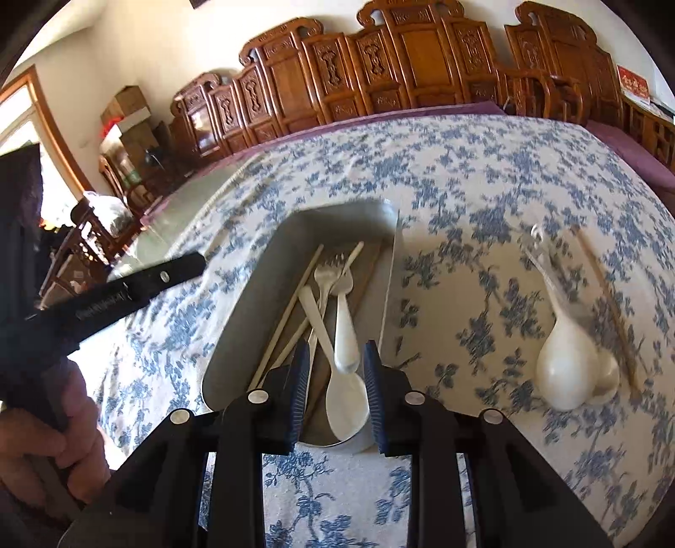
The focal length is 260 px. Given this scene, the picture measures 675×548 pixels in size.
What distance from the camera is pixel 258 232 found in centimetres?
37.3

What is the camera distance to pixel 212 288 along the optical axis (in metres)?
0.320

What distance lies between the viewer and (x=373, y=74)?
93.2 centimetres

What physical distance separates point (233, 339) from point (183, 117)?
1.939 metres

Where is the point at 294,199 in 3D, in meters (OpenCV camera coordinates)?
(-0.068, -0.138, 0.402)

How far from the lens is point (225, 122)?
4.248ft

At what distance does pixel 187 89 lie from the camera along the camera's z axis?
116.2 centimetres

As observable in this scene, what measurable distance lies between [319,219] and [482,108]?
1.065 metres

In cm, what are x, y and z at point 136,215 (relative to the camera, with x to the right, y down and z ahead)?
(-133.8, -46.2, 131.4)

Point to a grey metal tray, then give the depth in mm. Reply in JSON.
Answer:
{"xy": [253, 304], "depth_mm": 216}

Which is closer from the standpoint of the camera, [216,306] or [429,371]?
[429,371]

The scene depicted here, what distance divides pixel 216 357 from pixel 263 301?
0.232ft

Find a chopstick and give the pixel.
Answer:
[608,304]

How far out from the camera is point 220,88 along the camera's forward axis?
1.147m

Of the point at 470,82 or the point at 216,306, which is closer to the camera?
the point at 216,306

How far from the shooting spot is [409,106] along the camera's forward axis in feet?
3.247

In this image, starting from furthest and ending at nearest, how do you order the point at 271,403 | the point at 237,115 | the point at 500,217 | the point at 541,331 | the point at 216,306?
1. the point at 237,115
2. the point at 216,306
3. the point at 500,217
4. the point at 541,331
5. the point at 271,403

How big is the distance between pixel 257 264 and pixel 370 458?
182 mm

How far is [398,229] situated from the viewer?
0.201 m

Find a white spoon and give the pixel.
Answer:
(344, 392)
